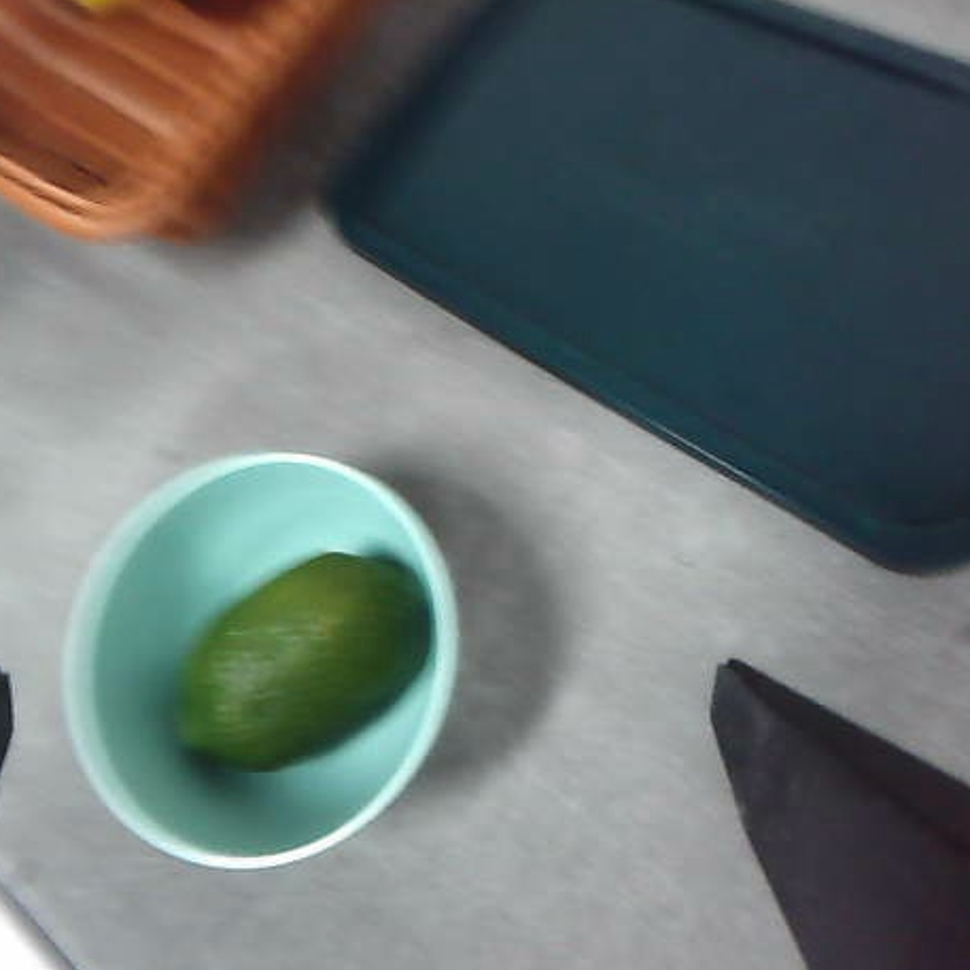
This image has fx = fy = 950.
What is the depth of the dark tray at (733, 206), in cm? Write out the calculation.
Physical size ~ 16.3 cm
Edges: (635, 417), (860, 30)
Size in pixels = sqrt((860 - 635)**2 + (417 - 30)**2) = 448 px
Depth = focal length * physical size / size in pixels = 950 * 16.3 / 448 = 34.6 cm
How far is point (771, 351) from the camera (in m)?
0.315
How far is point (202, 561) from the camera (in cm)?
32.4
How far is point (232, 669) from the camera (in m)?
0.287
